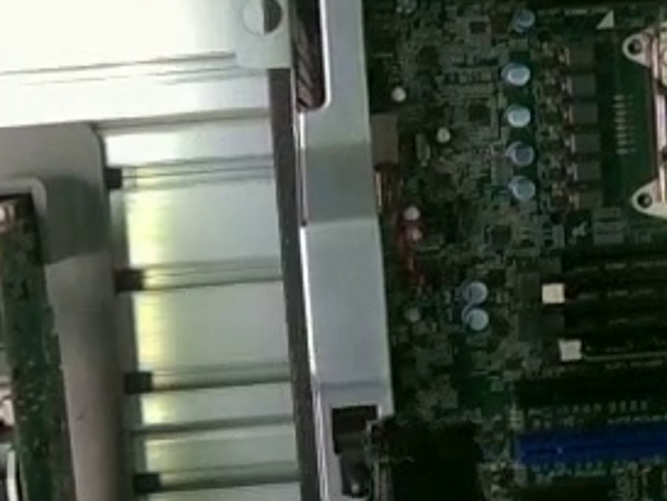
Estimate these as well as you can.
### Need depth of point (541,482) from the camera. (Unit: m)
That's 0.361m.

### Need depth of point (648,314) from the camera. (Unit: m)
That's 0.352m.

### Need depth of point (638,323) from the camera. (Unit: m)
That's 0.352m.

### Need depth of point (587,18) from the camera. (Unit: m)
That's 0.344m.

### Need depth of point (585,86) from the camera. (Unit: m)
That's 0.339m.

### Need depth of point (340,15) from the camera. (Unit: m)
That's 0.215m.

